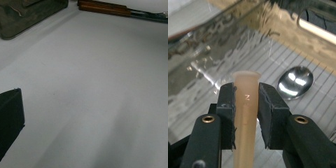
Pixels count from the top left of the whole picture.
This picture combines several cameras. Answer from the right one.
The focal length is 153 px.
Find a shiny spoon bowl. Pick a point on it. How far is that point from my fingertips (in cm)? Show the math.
Where the fingertips would meet: at (242, 92), depth ≈ 11.2 cm
Shiny spoon bowl: at (295, 83), depth ≈ 18.2 cm
Ahead = object depth − fingertip depth = 18.2 − 11.2 = 7.0 cm
Right of the fingertips ≈ 6.9 cm
Down from the fingertips ≈ -0.7 cm
Straight-line distance = √(ahead² + right² + down²) = √(7.0² + 6.9² + (-0.7)²) = 9.9 cm
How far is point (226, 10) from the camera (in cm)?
17.4
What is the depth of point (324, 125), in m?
0.174
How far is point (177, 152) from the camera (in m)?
0.062
